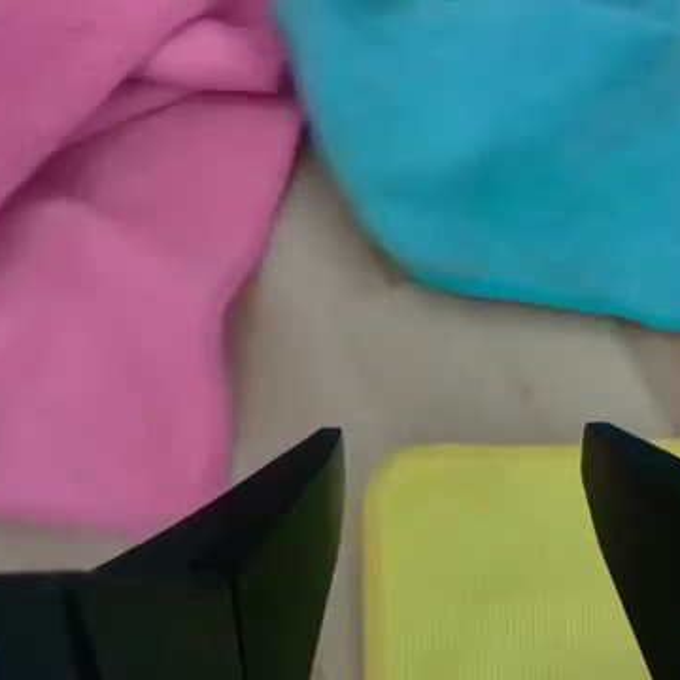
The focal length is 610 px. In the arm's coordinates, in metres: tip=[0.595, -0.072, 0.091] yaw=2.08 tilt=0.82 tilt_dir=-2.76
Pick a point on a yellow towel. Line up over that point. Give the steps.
Yellow towel: pixel (493, 605)
Going straight down, the gripper lands at: (402, 534)
Offset right in the picture ≈ 0.027 m
Offset up in the picture ≈ -0.020 m
Picture right, in the arm's axes = (cos(yaw), sin(yaw)) = (cos(2.08), sin(2.08)) = (-0.487, 0.873)
Picture up, in the arm's axes = (-sin(yaw), cos(yaw)) = (-0.873, -0.487)
Move = offset right × picture right + offset up × picture up = 0.027 × (-0.487, 0.873) + (-0.020) × (-0.873, -0.487) = (0.004, 0.033) m
Goal = tip + move = (0.595, -0.072) + (0.004, 0.033) = (0.599, -0.039) m
Distance to move = √(0.004² + 0.033²) = 0.033 m
Already lined up (within 0.02 m)? 0.033 ≥ 0.02, so no
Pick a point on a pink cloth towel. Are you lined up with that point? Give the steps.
Pink cloth towel: pixel (34, 206)
Going straight down, the gripper lands at: (402, 534)
Offset right in the picture ≈ -0.120 m
Offset up in the picture ≈ 0.095 m
Picture right, in the arm's axes = (cos(yaw), sin(yaw)) = (cos(2.08), sin(2.08)) = (-0.487, 0.873)
Picture up, in the arm's axes = (-sin(yaw), cos(yaw)) = (-0.873, -0.487)
Move = offset right × picture right + offset up × picture up = -0.120 × (-0.487, 0.873) + 0.095 × (-0.873, -0.487) = (-0.024, -0.151) m
Goal = tip + move = (0.595, -0.072) + (-0.024, -0.151) = (0.571, -0.223) m
Distance to move = √((-0.024)² + (-0.151)²) = 0.153 m
Lined up (within 0.02 m)? 0.153 ≥ 0.02, so no
